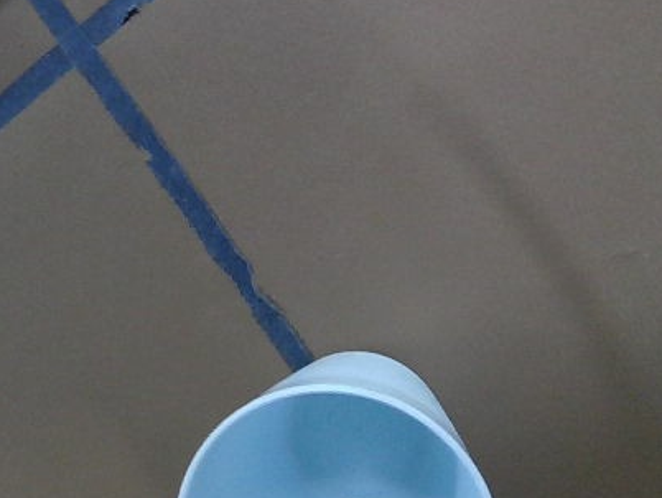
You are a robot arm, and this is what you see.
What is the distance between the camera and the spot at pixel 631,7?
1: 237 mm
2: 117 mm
1
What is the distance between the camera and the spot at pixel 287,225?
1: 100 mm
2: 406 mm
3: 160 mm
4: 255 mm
4
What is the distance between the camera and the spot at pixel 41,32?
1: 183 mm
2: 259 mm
2
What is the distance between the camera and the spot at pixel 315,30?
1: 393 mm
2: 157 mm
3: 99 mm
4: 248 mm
4
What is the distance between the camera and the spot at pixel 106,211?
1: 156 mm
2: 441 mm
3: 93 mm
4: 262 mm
4
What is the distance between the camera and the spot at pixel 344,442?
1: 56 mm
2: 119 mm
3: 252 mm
3
